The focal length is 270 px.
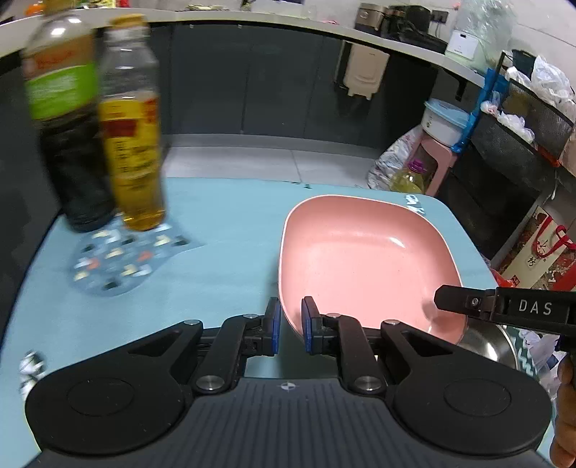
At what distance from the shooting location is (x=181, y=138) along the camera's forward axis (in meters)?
1.292

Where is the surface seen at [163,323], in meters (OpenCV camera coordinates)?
(-0.100, 0.066, 0.195)

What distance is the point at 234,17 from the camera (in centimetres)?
87.3

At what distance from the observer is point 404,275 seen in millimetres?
210

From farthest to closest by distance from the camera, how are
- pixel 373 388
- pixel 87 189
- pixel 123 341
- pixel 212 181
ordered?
pixel 212 181 → pixel 87 189 → pixel 123 341 → pixel 373 388

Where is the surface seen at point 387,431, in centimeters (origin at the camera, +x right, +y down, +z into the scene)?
(2.1, 3.9, 4.3)

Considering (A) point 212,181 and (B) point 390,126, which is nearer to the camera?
(A) point 212,181

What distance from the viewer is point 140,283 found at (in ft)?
0.710

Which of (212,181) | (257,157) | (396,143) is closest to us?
(212,181)

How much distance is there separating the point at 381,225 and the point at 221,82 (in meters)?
1.229

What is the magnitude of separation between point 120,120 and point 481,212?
101.3 centimetres

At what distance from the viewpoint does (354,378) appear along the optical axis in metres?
0.062

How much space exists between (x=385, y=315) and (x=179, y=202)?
0.248 metres

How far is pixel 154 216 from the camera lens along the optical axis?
0.850ft

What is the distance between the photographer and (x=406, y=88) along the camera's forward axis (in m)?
1.203

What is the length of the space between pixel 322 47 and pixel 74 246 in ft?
4.247

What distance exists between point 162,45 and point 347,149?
1135 millimetres

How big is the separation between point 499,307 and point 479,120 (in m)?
0.914

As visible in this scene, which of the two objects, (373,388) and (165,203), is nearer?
(373,388)

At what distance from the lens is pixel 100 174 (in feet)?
0.719

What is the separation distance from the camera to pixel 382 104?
1278 millimetres

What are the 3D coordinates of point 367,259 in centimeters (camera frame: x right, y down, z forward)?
(6.6, 1.5, 21.6)

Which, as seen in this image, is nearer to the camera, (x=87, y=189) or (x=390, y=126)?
(x=87, y=189)
